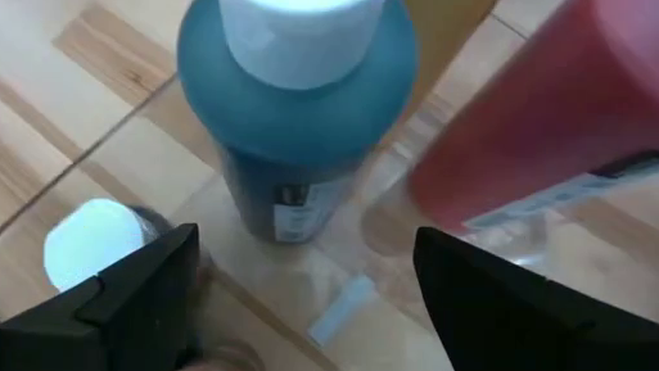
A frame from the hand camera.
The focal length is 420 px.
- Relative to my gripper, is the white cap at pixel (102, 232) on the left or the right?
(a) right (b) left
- b
